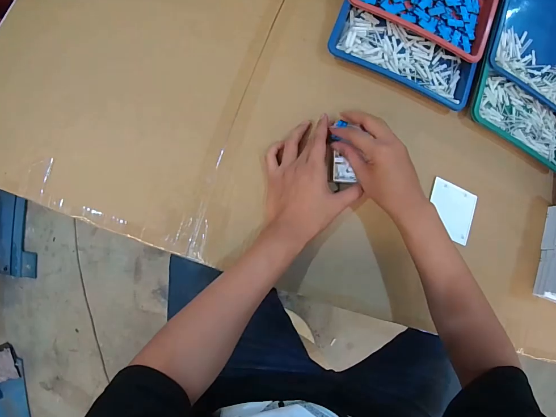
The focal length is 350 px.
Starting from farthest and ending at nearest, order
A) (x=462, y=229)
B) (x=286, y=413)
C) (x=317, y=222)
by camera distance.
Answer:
(x=462, y=229)
(x=317, y=222)
(x=286, y=413)

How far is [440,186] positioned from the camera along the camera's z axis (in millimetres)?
501

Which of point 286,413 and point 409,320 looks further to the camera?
point 409,320

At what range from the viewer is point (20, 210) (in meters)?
1.10

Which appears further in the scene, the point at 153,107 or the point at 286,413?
the point at 153,107

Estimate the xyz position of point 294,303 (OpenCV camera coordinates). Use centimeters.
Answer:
(5.9, 33.6, 120.3)

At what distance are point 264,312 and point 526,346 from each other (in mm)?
497

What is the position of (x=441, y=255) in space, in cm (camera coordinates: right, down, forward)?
(20.2, 5.4, 39.4)

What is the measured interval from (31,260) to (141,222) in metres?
1.00

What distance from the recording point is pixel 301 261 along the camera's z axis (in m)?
0.48

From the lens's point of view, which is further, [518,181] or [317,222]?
[518,181]

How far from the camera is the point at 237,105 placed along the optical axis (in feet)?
1.64

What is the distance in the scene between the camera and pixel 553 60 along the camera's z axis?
464 millimetres

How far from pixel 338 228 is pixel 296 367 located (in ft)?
0.67

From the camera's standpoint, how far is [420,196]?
0.43 meters

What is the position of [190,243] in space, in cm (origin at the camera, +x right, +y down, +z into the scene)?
(-12.4, 4.8, 48.1)

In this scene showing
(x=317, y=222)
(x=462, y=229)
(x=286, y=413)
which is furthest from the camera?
(x=462, y=229)

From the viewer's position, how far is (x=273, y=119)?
50.1cm

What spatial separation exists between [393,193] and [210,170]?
0.25 metres

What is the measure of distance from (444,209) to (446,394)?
0.30 meters

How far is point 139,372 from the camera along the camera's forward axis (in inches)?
12.82

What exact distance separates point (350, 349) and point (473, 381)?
914mm

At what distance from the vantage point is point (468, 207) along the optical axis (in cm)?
50.2
